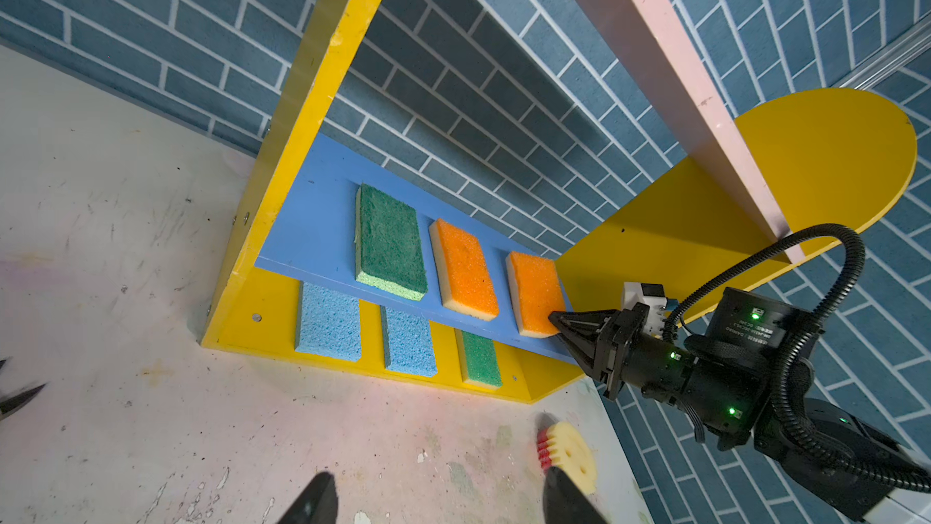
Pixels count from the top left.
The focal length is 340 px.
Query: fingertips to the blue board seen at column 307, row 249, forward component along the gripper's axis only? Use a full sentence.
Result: In the pointing direction, the distance still to close between the jaws and the blue board seen at column 307, row 249 is 21.9 centimetres.
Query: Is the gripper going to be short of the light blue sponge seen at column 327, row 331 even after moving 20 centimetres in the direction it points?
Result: yes
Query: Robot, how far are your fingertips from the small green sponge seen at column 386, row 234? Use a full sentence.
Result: From the end effector fingertips to the small green sponge seen at column 386, row 234 it is 27.5 centimetres.
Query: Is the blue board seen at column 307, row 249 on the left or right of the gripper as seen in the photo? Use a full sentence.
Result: The blue board seen at column 307, row 249 is positioned to the gripper's left.
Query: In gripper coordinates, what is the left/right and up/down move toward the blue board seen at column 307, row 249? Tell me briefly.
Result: It's 10.8 centimetres left and 2.1 centimetres down.
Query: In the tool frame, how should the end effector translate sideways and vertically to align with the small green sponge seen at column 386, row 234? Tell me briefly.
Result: It's 4.7 centimetres left and 2.7 centimetres down.
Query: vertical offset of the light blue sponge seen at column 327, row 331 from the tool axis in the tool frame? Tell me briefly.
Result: It's 14.3 centimetres down.
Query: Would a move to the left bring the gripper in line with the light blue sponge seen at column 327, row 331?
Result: yes
